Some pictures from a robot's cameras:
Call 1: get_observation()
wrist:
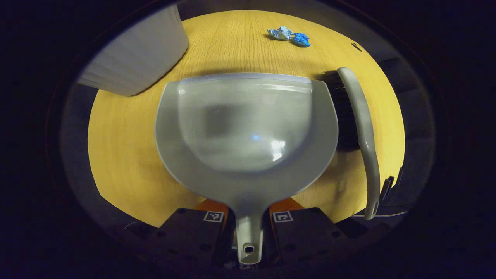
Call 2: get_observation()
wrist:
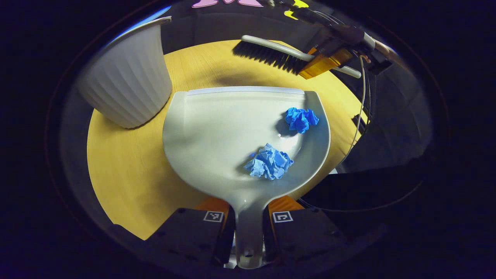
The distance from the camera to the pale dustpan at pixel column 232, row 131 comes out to 15.2 cm.
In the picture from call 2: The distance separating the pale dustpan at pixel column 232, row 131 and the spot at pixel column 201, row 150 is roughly 4.7 cm.
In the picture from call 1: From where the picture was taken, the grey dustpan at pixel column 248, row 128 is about 15.0 cm away.
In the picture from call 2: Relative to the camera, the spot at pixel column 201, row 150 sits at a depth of 14.5 cm.
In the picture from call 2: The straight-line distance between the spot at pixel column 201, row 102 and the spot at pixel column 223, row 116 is 4.1 cm.
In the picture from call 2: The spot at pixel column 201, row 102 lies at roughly 15.3 cm from the camera.
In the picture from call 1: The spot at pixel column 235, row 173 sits 14.3 cm from the camera.
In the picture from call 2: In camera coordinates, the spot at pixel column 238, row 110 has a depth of 15.4 cm.
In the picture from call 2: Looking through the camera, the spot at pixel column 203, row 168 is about 13.7 cm away.
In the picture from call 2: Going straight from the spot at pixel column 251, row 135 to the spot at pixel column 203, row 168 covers 7.4 cm.
